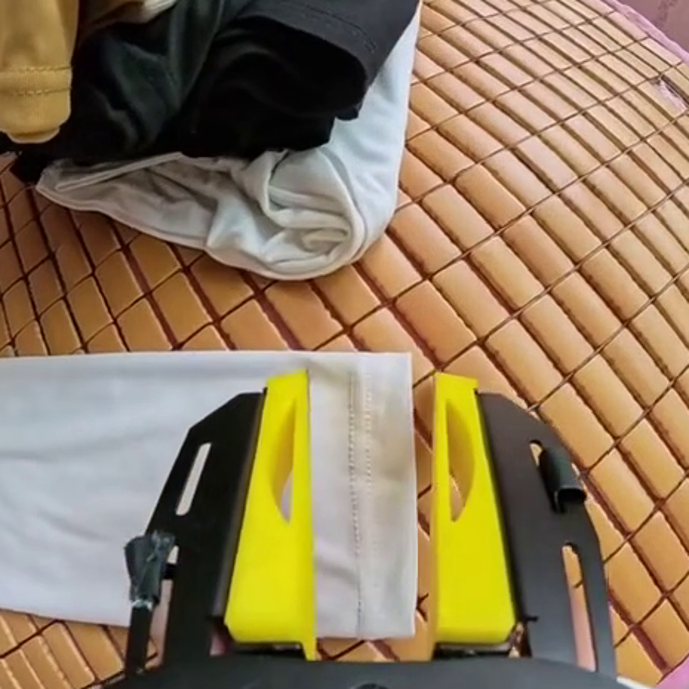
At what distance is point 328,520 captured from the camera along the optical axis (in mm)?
176

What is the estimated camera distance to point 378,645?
0.159 metres

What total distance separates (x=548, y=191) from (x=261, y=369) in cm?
19.6

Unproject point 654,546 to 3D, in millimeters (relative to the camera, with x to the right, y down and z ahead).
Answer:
(158, 101, 159)

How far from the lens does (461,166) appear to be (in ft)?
0.773

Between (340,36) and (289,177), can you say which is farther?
(289,177)

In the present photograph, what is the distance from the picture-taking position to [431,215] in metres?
0.226

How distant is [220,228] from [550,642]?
0.718 ft

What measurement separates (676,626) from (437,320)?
0.214 meters

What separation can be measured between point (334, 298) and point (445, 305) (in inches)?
2.25

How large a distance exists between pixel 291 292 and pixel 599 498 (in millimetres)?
189

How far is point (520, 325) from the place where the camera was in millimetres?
202

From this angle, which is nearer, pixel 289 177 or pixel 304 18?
pixel 304 18

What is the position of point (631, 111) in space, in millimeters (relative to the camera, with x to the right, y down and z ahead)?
(215, -184, 245)

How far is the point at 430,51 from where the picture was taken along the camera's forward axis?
27.4 cm

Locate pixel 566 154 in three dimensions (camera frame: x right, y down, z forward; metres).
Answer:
(0.143, -0.127, 0.234)

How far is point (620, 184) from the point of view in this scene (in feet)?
0.738

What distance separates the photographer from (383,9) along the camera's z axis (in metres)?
0.177

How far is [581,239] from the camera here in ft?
0.704

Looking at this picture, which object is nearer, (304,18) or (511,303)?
(304,18)

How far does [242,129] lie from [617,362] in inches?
8.82
